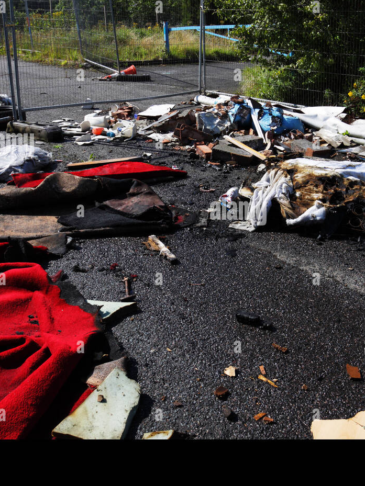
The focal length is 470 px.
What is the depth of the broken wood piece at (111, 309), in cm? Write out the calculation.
Opposite edges: (87, 302), (136, 304)
True size ≈ 38.1 cm
Size in pixels = sqrt((136 - 87)^2 + (304 - 302)^2) = 49 px
Distance = focal length * true size / size in pixels = 470 * 38.1 / 49 = 365.4 cm
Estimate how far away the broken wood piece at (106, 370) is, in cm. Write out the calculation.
Opposite edges: (86, 381), (125, 361)
True size ≈ 28.0 cm
Size in pixels = sqrt((125 - 86)^2 + (381 - 361)^2) = 44 px
Distance = focal length * true size / size in pixels = 470 * 28.0 / 44 = 299.1 cm
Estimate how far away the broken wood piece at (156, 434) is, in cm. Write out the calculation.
Opposite edges: (142, 437), (173, 433)
True size ≈ 16.8 cm
Size in pixels = sqrt((173 - 142)^2 + (437 - 433)^2) = 31 px
Distance = focal length * true size / size in pixels = 470 * 16.8 / 31 = 254.7 cm
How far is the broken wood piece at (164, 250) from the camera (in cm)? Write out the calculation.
Opposite edges: (149, 235), (175, 263)
True size ≈ 36.8 cm
Size in pixels = sqrt((175 - 149)^2 + (263 - 235)^2) = 38 px
Distance = focal length * true size / size in pixels = 470 * 36.8 / 38 = 455.2 cm
